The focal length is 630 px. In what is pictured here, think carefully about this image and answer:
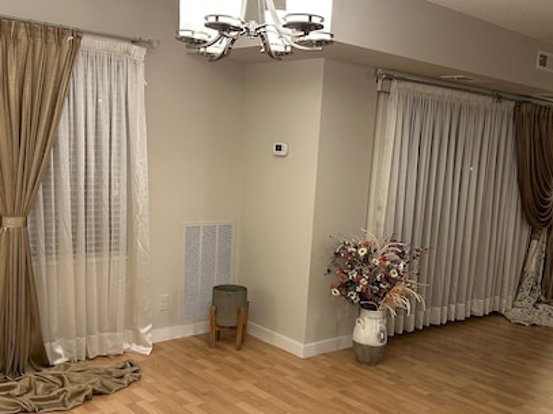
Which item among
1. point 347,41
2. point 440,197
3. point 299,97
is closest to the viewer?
point 347,41

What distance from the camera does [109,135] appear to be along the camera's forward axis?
4410 mm

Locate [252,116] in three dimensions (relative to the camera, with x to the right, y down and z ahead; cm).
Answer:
(-19, -72, 511)

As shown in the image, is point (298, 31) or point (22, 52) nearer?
point (298, 31)

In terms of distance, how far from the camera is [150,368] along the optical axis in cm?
435

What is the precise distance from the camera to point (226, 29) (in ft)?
7.82

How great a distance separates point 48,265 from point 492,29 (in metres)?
3.62

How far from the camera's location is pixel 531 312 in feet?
20.6

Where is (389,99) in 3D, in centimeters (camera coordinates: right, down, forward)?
(89, -84, 496)

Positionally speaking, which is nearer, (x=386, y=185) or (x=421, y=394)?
(x=421, y=394)

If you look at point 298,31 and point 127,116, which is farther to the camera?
point 127,116

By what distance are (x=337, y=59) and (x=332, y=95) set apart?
0.26 m

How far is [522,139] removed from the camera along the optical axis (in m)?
6.16

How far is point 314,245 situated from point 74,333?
5.89 feet

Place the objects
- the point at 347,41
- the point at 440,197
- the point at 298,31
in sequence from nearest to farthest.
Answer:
1. the point at 298,31
2. the point at 347,41
3. the point at 440,197

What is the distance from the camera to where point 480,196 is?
590cm

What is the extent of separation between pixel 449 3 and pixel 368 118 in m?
1.01

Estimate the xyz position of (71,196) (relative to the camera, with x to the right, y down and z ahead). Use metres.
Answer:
(-1.36, -0.07, 4.30)

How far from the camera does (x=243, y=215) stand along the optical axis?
207 inches

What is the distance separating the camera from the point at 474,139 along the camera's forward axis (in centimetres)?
577

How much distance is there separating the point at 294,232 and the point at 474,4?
2023mm

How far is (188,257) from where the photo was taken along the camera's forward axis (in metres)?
5.01

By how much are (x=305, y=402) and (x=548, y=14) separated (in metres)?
3.08
